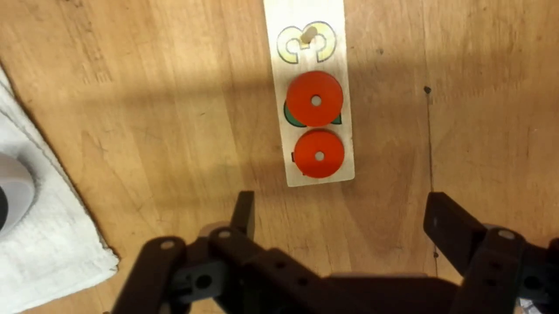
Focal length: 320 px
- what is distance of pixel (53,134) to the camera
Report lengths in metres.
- I'd say 0.248 metres.
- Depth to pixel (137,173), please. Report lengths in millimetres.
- It's about 257 millimetres away.
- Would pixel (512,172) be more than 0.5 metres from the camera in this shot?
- no
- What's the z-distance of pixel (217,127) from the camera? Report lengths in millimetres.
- Looks like 248 millimetres.
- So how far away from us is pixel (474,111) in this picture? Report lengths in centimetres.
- 24.7 centimetres, roughly.
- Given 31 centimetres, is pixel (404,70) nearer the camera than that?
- yes
